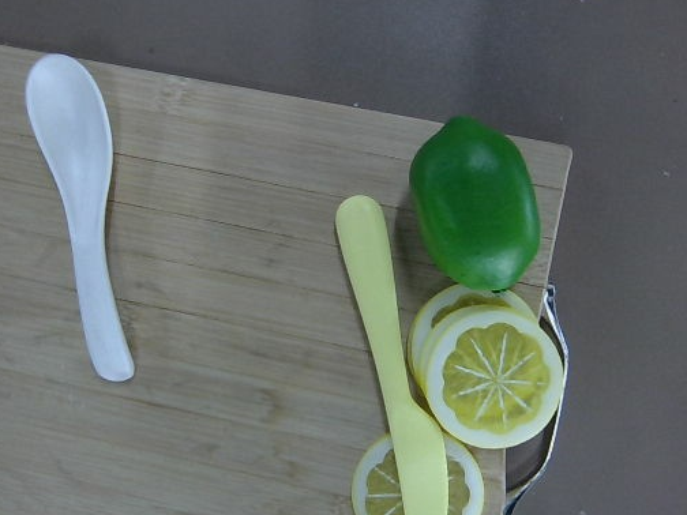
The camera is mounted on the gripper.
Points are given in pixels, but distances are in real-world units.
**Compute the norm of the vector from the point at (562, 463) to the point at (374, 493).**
It's about 9.1 centimetres.

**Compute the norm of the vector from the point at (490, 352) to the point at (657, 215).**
It's about 10.7 centimetres.

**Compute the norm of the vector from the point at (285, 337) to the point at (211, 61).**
It's about 14.0 centimetres.

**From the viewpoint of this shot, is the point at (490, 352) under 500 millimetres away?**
Yes.

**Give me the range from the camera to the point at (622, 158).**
About 29.7 centimetres.

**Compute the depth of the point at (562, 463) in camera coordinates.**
29.7 centimetres or so.

